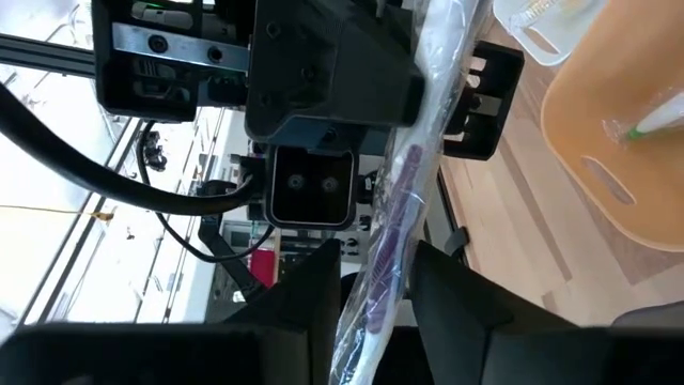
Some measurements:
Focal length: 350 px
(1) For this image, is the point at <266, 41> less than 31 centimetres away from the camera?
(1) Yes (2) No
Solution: 1
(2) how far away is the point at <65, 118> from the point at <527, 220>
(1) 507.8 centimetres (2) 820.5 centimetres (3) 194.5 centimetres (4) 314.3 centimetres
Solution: 4
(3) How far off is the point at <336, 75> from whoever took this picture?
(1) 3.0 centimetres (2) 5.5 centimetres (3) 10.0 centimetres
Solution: 3
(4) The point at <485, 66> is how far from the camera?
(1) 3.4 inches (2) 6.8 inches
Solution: 2
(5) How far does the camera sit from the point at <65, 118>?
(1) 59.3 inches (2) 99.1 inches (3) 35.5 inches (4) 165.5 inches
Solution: 2
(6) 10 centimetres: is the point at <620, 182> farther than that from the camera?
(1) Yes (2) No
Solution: 1
